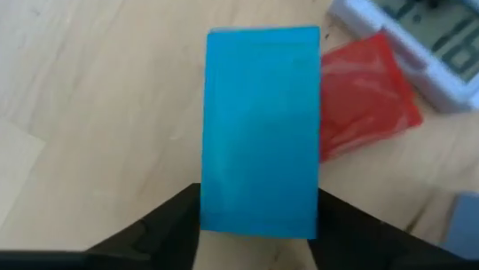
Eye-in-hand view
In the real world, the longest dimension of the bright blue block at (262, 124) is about 61 mm.
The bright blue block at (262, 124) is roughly 34 mm across.
